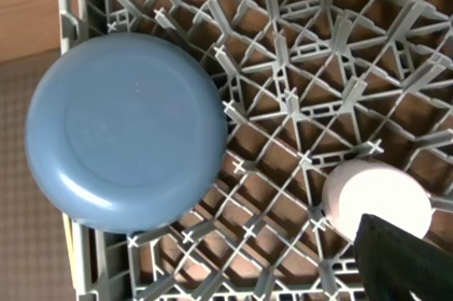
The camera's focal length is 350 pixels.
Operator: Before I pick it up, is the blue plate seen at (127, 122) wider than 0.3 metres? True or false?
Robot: false
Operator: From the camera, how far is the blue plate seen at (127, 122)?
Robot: 0.306 metres
